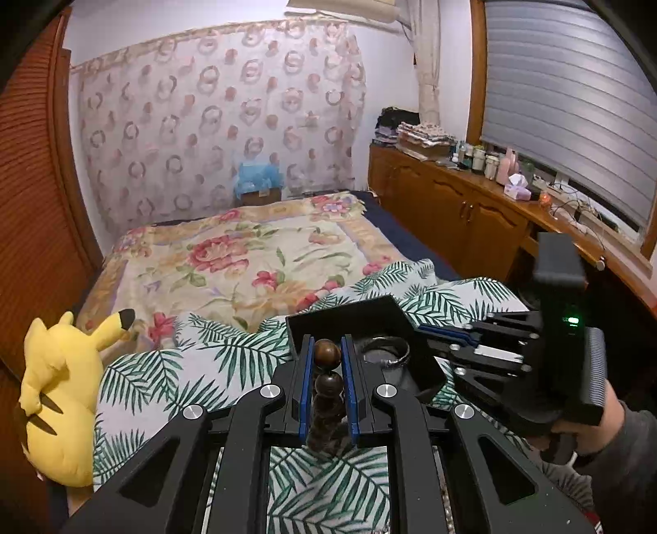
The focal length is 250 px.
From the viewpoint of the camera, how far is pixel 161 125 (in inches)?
50.04

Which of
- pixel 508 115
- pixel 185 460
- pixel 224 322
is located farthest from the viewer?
pixel 508 115

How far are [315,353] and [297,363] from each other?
0.049ft

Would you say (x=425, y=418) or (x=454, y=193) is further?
(x=454, y=193)

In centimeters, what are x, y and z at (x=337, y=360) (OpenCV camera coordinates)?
(0.4, 3.7, 11.2)

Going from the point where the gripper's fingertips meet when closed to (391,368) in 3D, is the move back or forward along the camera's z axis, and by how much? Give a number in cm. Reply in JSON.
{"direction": "forward", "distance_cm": 13.6}

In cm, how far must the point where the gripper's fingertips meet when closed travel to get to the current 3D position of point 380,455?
16.1

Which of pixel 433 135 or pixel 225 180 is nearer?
pixel 433 135

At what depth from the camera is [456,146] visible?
1.52 meters

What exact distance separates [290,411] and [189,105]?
202.3 centimetres

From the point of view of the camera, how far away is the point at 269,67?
1.34 m

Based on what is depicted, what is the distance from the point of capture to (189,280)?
837mm

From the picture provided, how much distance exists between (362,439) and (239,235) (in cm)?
114.1

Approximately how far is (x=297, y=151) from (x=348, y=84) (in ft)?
2.39

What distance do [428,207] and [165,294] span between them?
1598mm

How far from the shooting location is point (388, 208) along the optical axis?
2.04 meters

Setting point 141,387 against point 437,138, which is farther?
point 437,138

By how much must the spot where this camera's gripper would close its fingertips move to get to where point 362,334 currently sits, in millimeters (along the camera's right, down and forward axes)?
(43, 33, 176)

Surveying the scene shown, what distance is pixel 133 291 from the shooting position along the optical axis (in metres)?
0.73

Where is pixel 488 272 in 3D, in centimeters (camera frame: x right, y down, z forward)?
(90.7, -3.8, 122.3)

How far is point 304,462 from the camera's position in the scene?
0.19 metres

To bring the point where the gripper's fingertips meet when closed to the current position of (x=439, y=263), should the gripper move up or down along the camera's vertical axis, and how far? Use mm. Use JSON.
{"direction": "up", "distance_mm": 100}

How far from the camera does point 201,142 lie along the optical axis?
1495 millimetres

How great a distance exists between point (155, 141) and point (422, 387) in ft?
6.80

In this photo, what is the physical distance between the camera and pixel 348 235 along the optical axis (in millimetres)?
1110

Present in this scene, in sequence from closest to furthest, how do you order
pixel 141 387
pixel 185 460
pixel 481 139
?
pixel 185 460, pixel 141 387, pixel 481 139

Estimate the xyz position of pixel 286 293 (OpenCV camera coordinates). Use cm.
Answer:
(-13.0, 4.4, 78.1)
